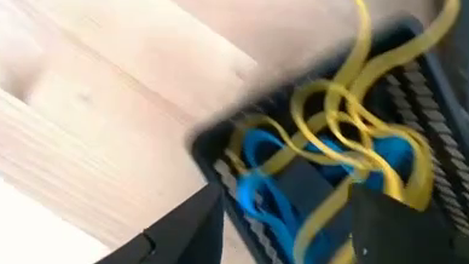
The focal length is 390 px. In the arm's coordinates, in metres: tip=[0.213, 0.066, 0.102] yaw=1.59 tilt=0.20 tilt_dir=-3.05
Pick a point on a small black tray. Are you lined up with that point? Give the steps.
Small black tray: pixel (412, 99)
Spot straight below the gripper: (278, 146)
Gap right in the image ≈ 0.067 m
Gap up in the image ≈ 0.022 m
Image right, in the arm's axes = (cos(yaw), sin(yaw)) = (cos(1.59), sin(1.59)) = (-0.019, 1.000)
Image up, in the arm's axes = (-sin(yaw), cos(yaw)) = (-1.000, -0.019)
Move = gap right * image right + gap up * image up = 0.067 * (-0.019, 1.000) + 0.022 * (-1.000, -0.019) = (-0.023, 0.067) m
Goal = tip + move = (0.213, 0.066) + (-0.023, 0.067) = (0.190, 0.133) m
Distance to move = sqrt((-0.023)^2 + 0.067^2) = 0.071 m
Lined up (within 0.02 m)? 0.071 >= 0.02, so no
